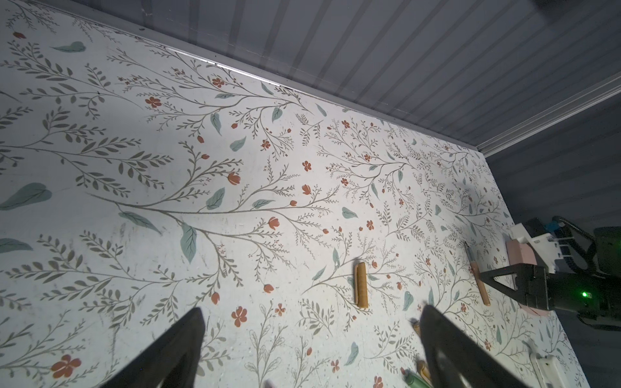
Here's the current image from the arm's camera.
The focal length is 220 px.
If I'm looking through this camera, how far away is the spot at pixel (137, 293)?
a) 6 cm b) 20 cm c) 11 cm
b
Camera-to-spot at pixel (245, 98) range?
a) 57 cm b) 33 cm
b
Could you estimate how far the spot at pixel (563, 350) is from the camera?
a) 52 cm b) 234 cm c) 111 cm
a
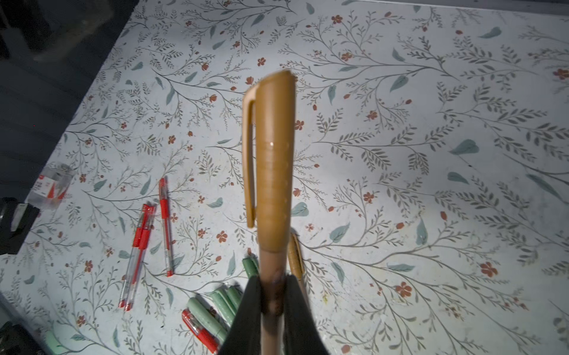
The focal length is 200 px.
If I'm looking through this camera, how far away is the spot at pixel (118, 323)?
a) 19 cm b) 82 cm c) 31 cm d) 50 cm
c
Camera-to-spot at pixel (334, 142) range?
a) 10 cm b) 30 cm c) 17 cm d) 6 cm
b
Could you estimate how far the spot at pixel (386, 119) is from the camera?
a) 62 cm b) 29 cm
b
